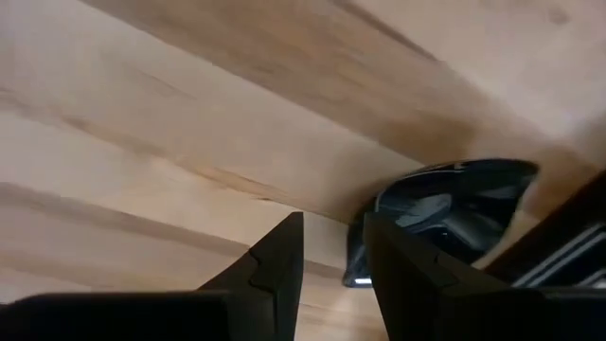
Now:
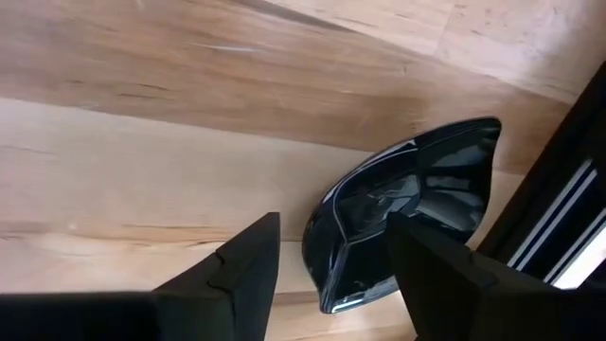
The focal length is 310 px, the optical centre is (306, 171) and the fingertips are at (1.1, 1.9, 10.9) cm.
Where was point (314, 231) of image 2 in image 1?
[360, 219]
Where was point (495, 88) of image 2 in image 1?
[539, 138]
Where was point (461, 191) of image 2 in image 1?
[488, 217]
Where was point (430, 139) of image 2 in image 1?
[474, 167]
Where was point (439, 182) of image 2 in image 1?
[472, 204]
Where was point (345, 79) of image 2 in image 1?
[424, 99]
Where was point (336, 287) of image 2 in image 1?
[357, 265]
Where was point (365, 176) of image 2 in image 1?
[412, 181]
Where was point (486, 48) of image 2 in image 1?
[545, 105]
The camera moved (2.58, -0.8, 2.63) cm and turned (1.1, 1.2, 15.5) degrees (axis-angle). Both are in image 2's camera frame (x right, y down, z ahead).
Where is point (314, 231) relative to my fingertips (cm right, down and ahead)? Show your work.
Same point in image 1: (360, 219)
Lens distortion: small
Corrected for the turn = (360, 219) rotated by (-1.1, -1.2, -15.5) degrees = (365, 210)
Disparity in x = 365 − 314 = 51 px
Pixels from centre = 365 − 306 = 59 px
Depth = (focal length × move right − pixels from centre × move ahead) / disparity = (310 × 2.58 − 59 × 2.63) / 51 = (799.8 − 155.17) / 51 = 644.63 / 51 = 12.6 cm
Right of the camera = (x − centre x) × depth / focal length = (314 − 306) × 12.6 / 310 = 0.3 cm
Down from the camera = (y − centre y) × depth / focal length = (231 − 171) × 12.6 / 310 = 2.4 cm
From the fingertips = (right, down, depth) − fingertips = (0.3, 2.4, 12.6) − (1.1, 1.9, 10.9) = (-0.8, 0.5, 1.7) cm
Between the fingers? maybe
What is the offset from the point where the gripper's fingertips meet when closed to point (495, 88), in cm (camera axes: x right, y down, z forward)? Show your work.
Same point in image 1: (539, 138)
Lens distortion: small, but there's too little parallax to triangulate reliably
Estimated depth ≈ 14.0 cm
Right of the camera ≈ 8.7 cm
Down from the camera ≈ -3.8 cm
From the fingertips = (right, down, depth) − fingertips = (8.7, -3.8, 14.0) − (1.1, 1.9, 10.9) = (7.6, -5.7, 3.1) cm
Between the fingers? no
